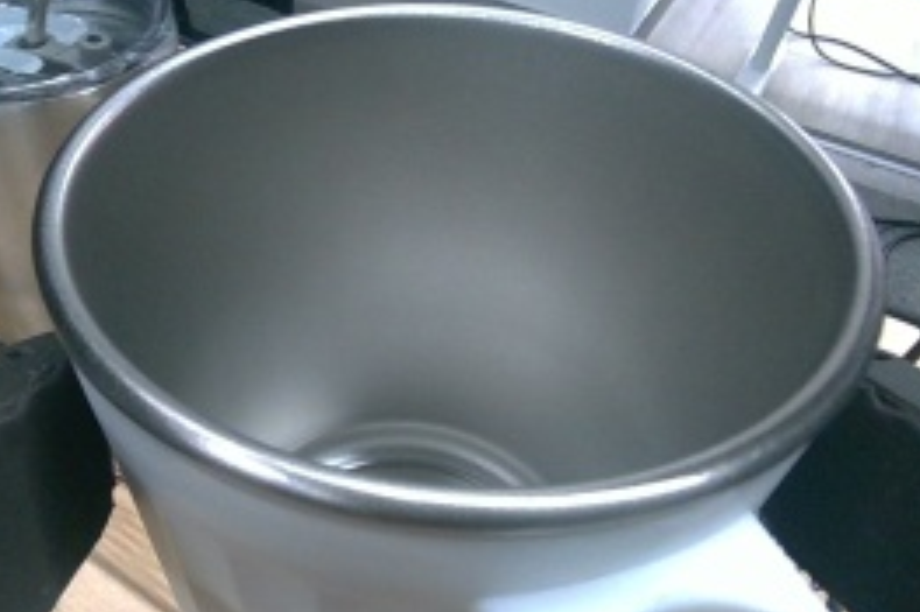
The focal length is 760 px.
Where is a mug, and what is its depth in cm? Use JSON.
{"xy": [456, 264], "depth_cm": 12.6}
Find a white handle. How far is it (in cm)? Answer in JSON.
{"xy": [725, 589], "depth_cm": 5.7}
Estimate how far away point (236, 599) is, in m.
0.067
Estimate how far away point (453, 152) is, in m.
0.116
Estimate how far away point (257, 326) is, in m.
0.120
